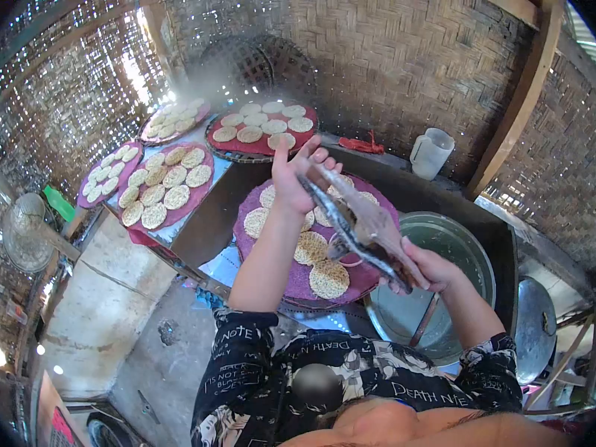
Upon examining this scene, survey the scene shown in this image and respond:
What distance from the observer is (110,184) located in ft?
1.990

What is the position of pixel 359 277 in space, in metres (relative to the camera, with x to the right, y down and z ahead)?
(0.129, 0.112, 0.455)

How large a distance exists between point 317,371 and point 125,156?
96.2cm

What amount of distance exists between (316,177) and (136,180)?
2.029ft

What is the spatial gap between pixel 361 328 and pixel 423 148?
0.609m

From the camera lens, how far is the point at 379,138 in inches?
31.59

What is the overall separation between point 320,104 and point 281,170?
0.605m

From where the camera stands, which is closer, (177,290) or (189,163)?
(189,163)

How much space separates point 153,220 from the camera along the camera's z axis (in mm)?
520

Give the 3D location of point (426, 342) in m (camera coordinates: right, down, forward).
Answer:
(0.376, 0.349, 0.527)

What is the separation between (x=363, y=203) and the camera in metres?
0.312

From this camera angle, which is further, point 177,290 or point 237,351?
point 177,290

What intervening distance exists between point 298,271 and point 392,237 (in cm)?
23.0

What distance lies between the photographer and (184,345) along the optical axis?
1.206 meters

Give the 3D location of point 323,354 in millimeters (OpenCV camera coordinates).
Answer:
(39, 196, 301)

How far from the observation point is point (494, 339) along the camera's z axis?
222 mm

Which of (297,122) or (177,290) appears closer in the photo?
(297,122)

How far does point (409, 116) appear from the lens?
0.663m

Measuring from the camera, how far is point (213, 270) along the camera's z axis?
0.689 metres

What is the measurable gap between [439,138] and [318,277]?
2.110ft

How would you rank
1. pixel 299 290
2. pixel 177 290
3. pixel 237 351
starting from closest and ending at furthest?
pixel 237 351 < pixel 299 290 < pixel 177 290

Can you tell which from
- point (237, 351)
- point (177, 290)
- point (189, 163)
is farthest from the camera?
point (177, 290)

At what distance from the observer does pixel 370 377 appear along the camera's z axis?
0.241 meters
